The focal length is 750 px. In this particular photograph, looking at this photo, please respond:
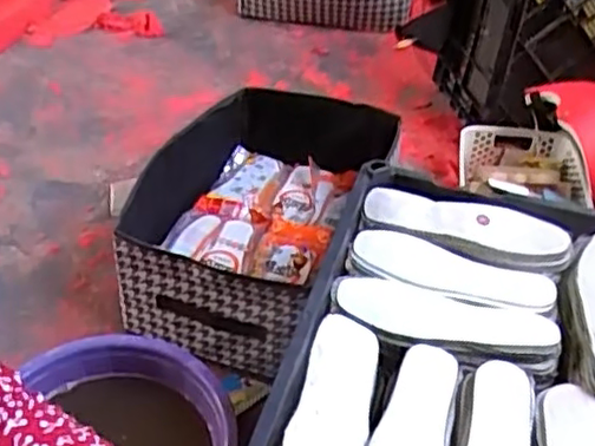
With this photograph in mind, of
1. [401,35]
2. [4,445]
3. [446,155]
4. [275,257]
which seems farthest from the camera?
[401,35]

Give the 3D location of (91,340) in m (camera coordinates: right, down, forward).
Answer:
(-0.259, 0.148, 0.930)

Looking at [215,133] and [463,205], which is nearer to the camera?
[463,205]

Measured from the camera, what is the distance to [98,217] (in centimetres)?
130.1

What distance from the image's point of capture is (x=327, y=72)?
1.641 metres

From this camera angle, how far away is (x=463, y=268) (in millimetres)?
851

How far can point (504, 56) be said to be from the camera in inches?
51.10

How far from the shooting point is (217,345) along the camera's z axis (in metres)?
0.998

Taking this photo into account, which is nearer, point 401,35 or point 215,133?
point 215,133

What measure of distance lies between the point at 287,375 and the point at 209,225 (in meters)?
0.505

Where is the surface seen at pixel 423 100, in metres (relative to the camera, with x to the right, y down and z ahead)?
(0.261, -0.254, 1.574)

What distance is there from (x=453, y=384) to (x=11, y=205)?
90.8cm

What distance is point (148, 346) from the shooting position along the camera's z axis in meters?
0.928

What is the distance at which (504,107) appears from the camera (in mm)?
1405

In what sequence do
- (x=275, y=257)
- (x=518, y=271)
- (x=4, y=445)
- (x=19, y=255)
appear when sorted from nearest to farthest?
(x=4, y=445), (x=518, y=271), (x=275, y=257), (x=19, y=255)

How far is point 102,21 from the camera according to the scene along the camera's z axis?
6.116 ft

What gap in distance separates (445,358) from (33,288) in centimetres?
70.5

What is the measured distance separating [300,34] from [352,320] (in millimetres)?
1142

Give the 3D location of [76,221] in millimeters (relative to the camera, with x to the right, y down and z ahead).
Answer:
(-390, -3, 1305)

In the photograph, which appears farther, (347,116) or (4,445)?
(347,116)

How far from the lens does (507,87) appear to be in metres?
1.351

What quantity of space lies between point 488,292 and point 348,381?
19.9cm

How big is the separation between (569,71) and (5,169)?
104.7 cm
